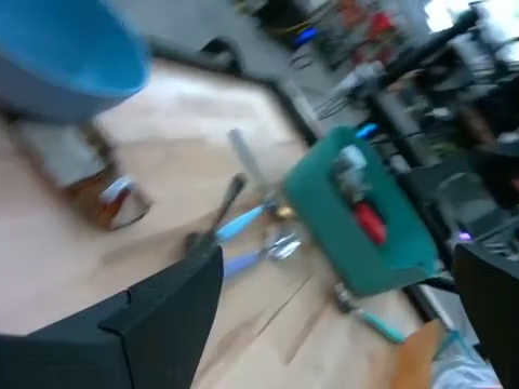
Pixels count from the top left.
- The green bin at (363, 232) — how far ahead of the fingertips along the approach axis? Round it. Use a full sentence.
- Only counting the approach direction, the green bin at (363, 232) is forward of the fingertip plane by 14 inches.
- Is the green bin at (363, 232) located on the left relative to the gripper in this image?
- no
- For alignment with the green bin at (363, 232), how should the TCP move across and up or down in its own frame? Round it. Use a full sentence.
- It's 3 inches to the right and 6 inches down in the gripper's frame.
